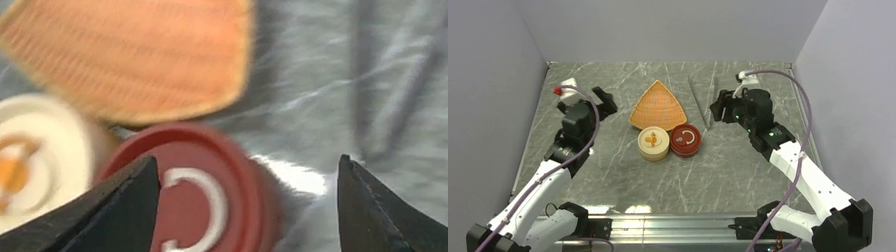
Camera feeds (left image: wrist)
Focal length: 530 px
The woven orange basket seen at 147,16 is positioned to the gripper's left.
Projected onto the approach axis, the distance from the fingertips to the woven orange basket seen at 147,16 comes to 25 centimetres.
